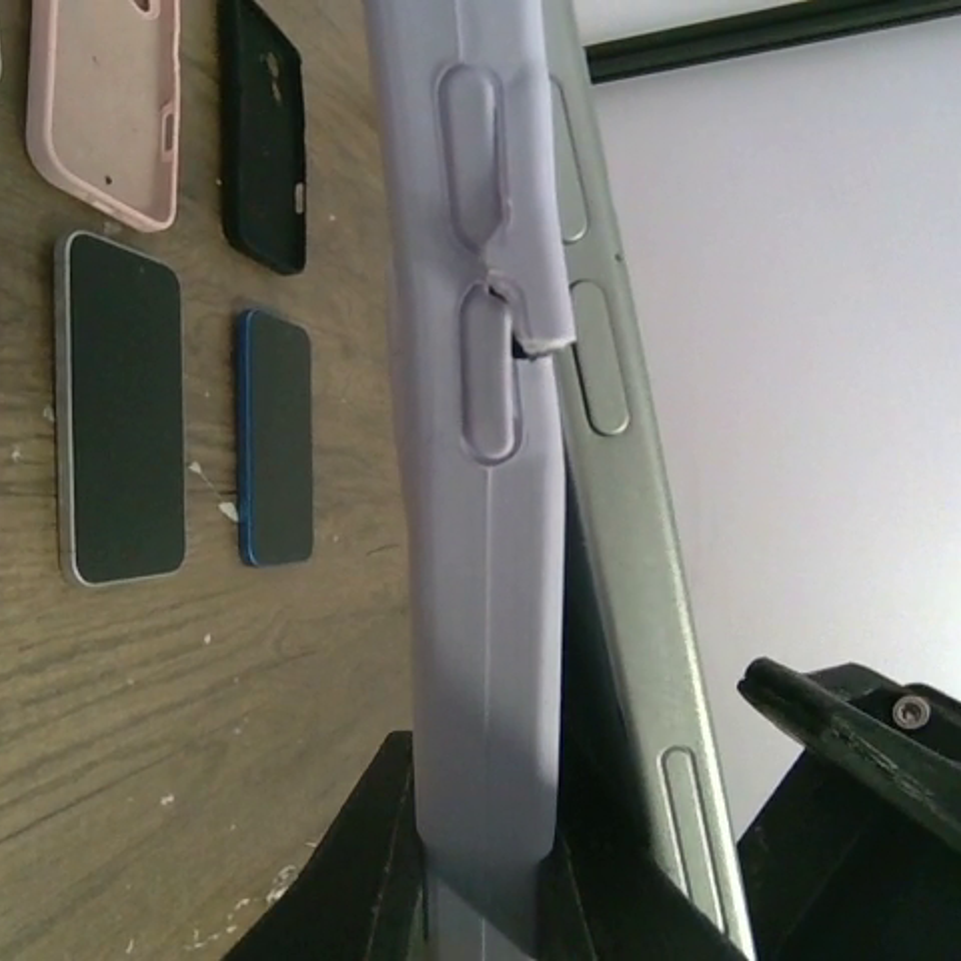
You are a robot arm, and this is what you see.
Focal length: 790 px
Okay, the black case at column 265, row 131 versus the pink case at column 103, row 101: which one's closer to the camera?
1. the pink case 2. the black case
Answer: 1. the pink case
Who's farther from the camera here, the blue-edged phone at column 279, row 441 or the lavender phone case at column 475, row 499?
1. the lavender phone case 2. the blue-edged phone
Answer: 2. the blue-edged phone
